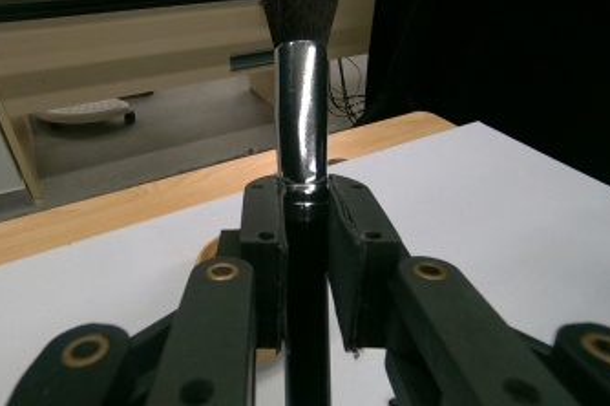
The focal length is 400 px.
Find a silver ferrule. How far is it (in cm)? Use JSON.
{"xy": [298, 55], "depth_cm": 8.8}
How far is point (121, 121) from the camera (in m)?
1.913
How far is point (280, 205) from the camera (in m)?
0.084
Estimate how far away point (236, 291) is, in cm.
6.3
